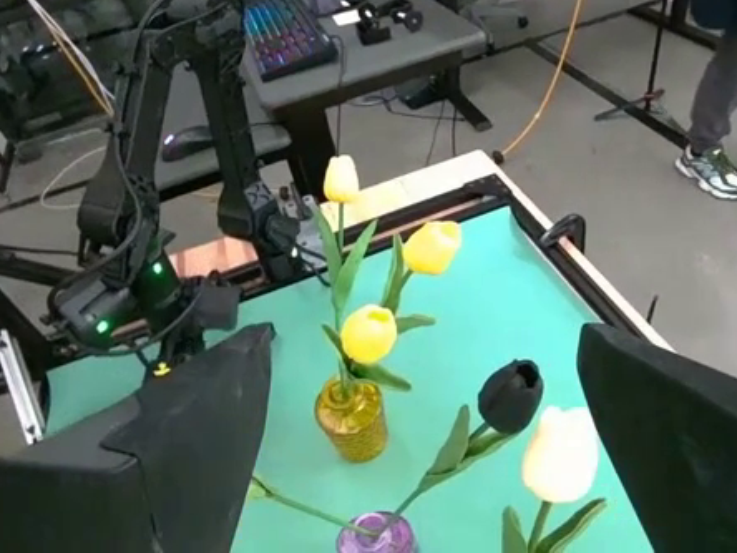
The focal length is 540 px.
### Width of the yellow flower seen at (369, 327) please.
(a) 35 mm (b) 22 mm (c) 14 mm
a

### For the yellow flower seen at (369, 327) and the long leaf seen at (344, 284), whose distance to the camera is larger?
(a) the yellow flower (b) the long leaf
b

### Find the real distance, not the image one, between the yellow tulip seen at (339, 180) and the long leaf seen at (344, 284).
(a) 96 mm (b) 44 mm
a

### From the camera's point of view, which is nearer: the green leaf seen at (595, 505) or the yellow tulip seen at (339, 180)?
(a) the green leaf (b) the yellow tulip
a

